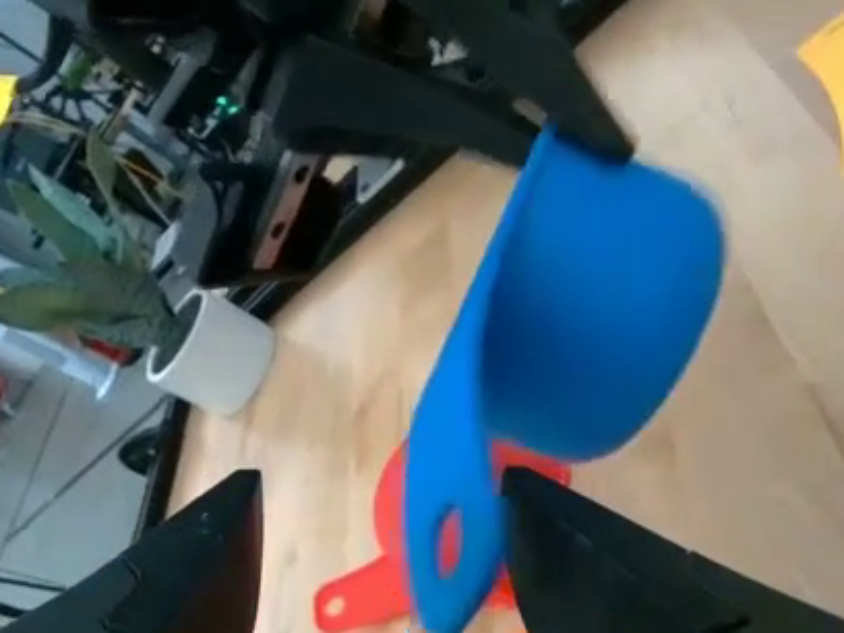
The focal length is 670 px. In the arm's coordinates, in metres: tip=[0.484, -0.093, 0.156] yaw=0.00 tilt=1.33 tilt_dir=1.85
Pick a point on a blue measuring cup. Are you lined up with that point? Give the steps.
Blue measuring cup: at (586, 309)
Where the gripper would land if it went straight down: (437, 521)
Gap right in the image ≈ 0.032 m
Gap up in the image ≈ 0.044 m
Image right, in the arm's axes = (cos(yaw), sin(yaw)) = (cos(0.00), sin(0.00)) = (1.000, 0.000)
Image up, in the arm's axes = (-sin(yaw), cos(yaw)) = (0.000, 1.000)
Move = gap right × image right + gap up × image up = 0.032 × (1.000, 0.000) + 0.044 × (0.000, 1.000) = (0.032, 0.044) m
New position = tip + move = (0.484, -0.093) + (0.032, 0.044) = (0.516, -0.049) m
Length of the move = √(0.032² + 0.044²) = 0.054 m
Lined up (within 0.02 m)? 0.054 ≥ 0.02, so no
